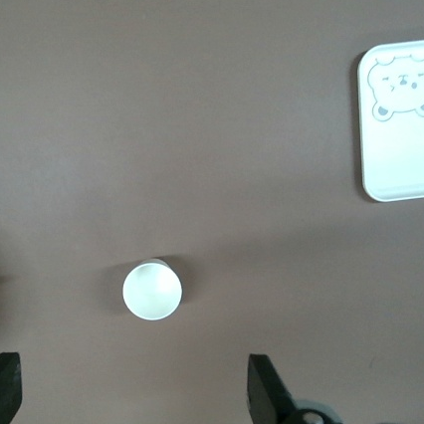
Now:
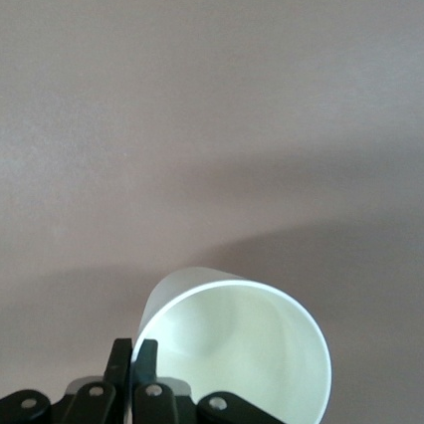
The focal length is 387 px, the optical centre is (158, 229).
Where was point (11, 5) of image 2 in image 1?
[57, 134]
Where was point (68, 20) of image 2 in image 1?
[85, 142]
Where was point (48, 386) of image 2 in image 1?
[70, 330]
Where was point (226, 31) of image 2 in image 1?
[163, 148]
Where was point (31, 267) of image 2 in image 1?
[63, 265]
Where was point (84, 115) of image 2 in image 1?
[92, 188]
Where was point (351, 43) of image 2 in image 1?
[225, 154]
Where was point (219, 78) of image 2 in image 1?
[160, 170]
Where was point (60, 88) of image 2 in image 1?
[80, 174]
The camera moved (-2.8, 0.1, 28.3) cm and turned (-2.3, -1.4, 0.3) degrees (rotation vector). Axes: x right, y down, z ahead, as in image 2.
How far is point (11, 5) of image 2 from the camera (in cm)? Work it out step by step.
Same point in image 1: (57, 134)
Lens distortion: small
With the camera's turn undone = (57, 134) rotated by (2.3, 1.4, -0.3) degrees = (65, 119)
Shift in y = 119 − 5 = 114 px
Pixels from centre = 119 − 229 = -110 px
Depth = (focal length × move down − pixels from centre × move ahead) ÷ shift = (387 × 0.1 − (-110) × 28.3) ÷ 114 = (38.7 − (-3113)) ÷ 114 = 3151.7 ÷ 114 = 27.6 cm
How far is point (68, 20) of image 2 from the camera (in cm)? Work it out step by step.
Same point in image 1: (85, 142)
Lens distortion: small
With the camera's turn undone = (85, 142) rotated by (2.3, 1.4, -0.3) degrees = (94, 126)
Shift in y = 126 − 20 = 106 px
Pixels from centre = 126 − 229 = -103 px
Depth = (focal length × move down − pixels from centre × move ahead) ÷ shift = (387 × 0.1 − (-103) × 28.3) ÷ 106 = (38.7 − (-2914.9)) ÷ 106 = 2953.6 ÷ 106 = 27.9 cm
